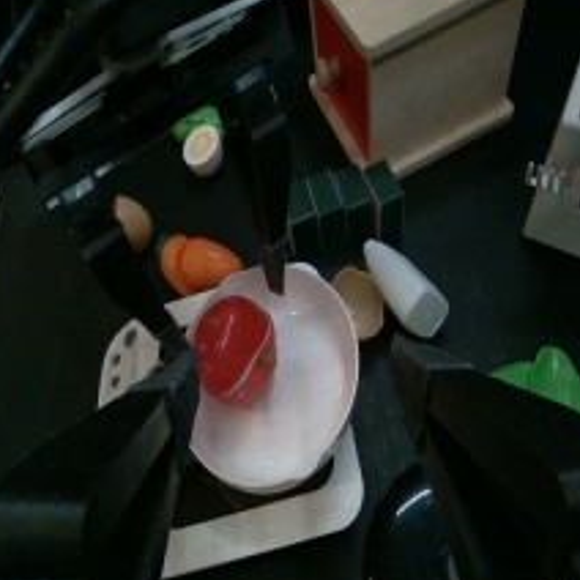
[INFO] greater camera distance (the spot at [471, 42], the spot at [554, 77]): spot at [554, 77]
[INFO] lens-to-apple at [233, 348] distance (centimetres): 22.6
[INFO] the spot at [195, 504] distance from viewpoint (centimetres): 24.8
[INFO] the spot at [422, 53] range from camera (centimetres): 31.0
